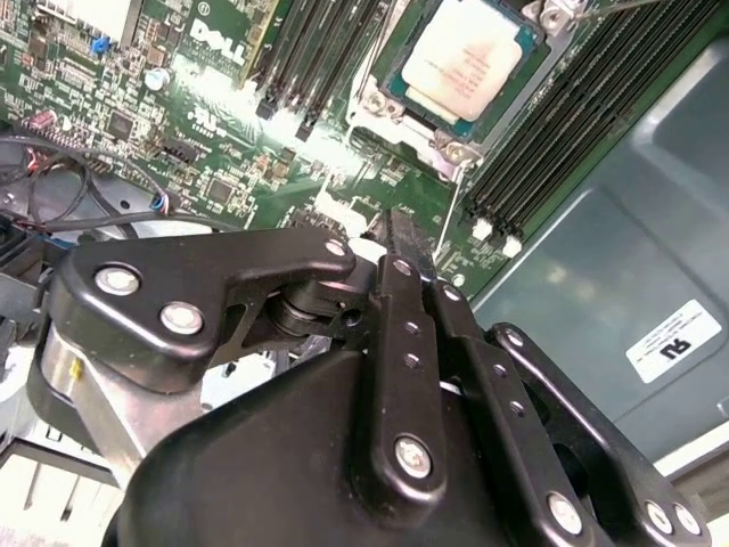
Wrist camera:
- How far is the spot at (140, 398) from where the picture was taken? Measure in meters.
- Estimated at 0.068 meters.
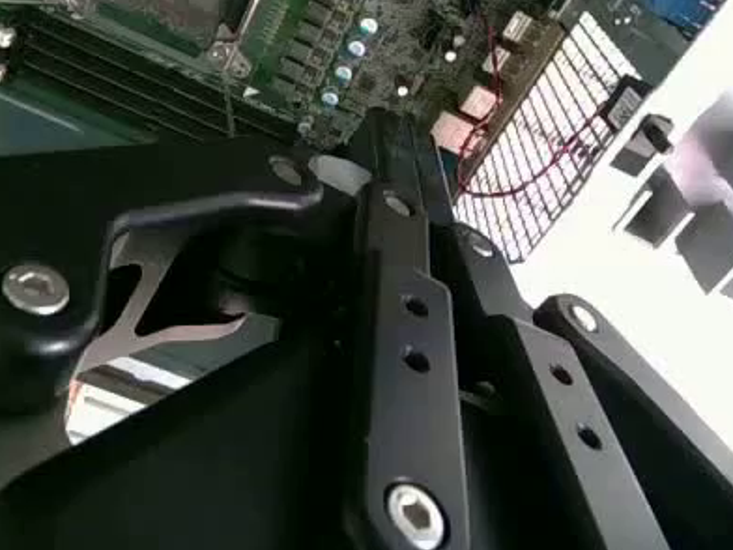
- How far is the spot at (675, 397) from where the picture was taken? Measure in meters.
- Estimated at 0.105 meters.
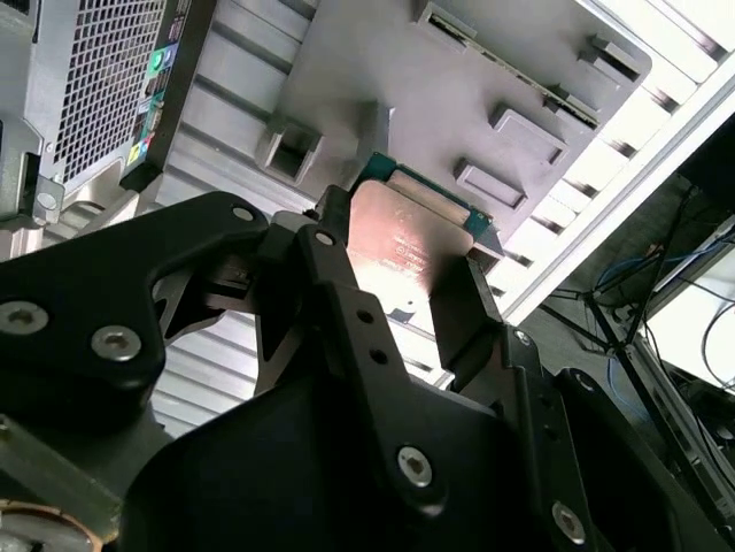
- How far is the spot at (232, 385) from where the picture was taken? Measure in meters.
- Estimated at 0.523 meters.
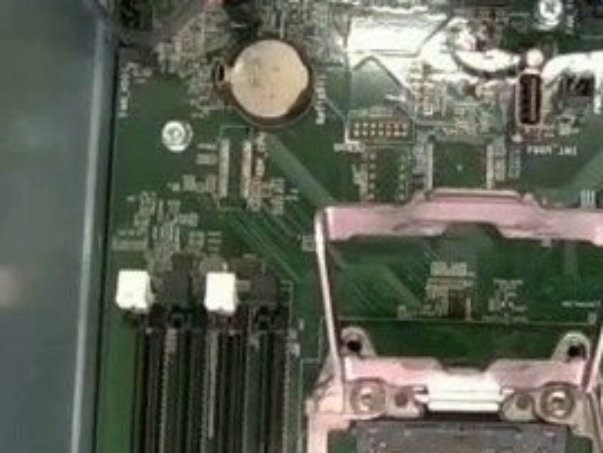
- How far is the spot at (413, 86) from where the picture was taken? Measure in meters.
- Estimated at 0.228 meters.
